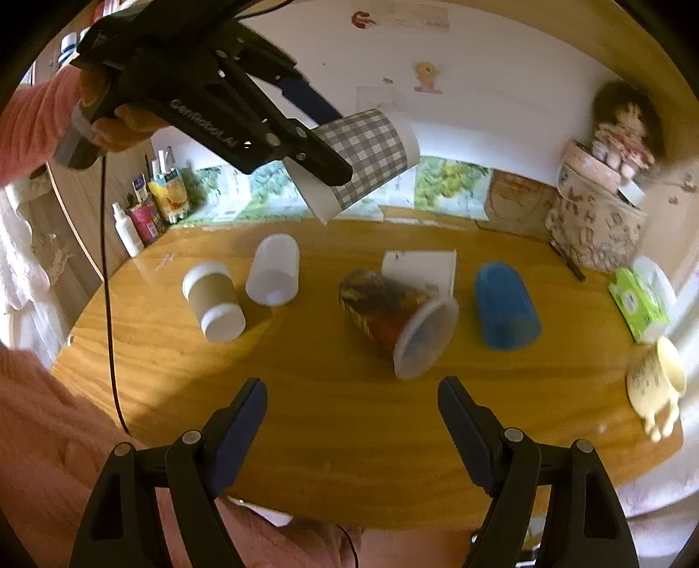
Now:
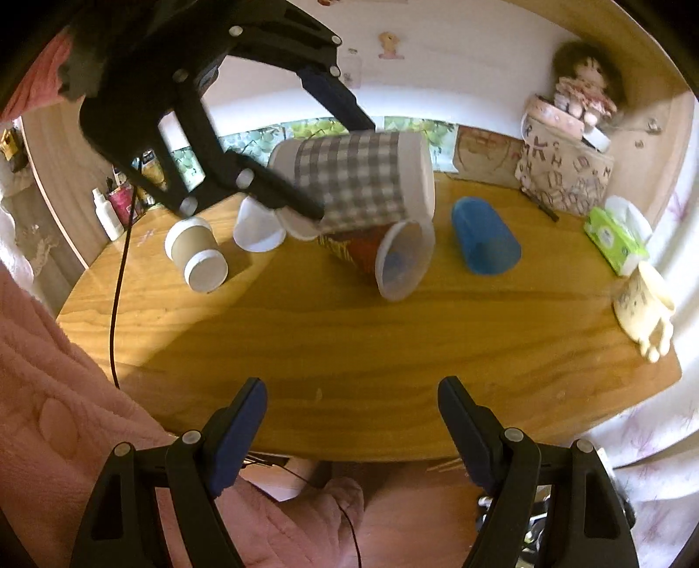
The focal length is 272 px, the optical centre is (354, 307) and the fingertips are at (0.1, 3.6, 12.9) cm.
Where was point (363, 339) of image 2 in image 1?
[374, 415]
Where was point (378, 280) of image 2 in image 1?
[395, 363]
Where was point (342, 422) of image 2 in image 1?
[347, 494]
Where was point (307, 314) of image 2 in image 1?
[321, 383]
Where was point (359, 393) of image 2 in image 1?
[366, 470]
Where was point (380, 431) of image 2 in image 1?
[382, 506]
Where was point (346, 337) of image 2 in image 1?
[357, 413]
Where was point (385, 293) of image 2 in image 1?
[400, 374]
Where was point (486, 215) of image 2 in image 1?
[511, 284]
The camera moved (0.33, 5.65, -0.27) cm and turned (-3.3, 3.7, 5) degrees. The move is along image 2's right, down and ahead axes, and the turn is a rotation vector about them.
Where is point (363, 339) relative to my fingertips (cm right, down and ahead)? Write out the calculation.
Same point in image 1: (374, 415)
Lens distortion: too large to triangulate
Depth ~ 24.8 cm
Right of the camera = (x - centre x) * depth / focal length = (363 - 354) * 24.8 / 272 = 0.8 cm
Down from the camera = (y - centre y) * depth / focal length = (339 - 307) * 24.8 / 272 = 2.9 cm
From the fingertips = (right, down, depth) - fingertips = (0.8, 2.9, 24.8) - (0.1, 3.6, 12.9) = (0.7, -0.7, 11.9) cm
Is that point where the fingertips would close? no
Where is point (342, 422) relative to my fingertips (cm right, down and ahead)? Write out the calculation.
Same point in image 1: (347, 494)
Lens distortion: too large to triangulate
Depth ~ 20.1 cm
Right of the camera ~ -0.9 cm
Down from the camera ~ 9.1 cm
From the fingertips = (right, down, depth) - fingertips = (-0.9, 9.1, 20.1) - (0.1, 3.6, 12.9) = (-1.0, 5.5, 7.2) cm
Is that point where the fingertips would close? no
